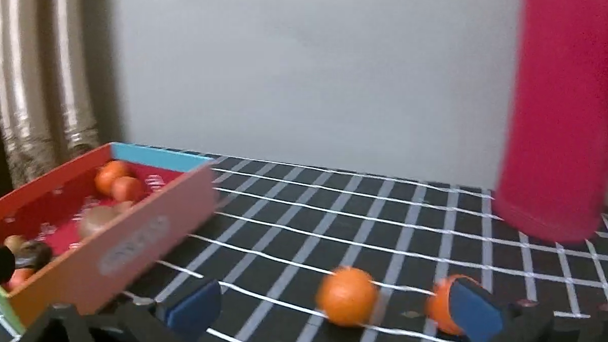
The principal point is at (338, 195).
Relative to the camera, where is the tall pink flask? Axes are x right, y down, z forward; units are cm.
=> [21.2, -8.5, 27.9]
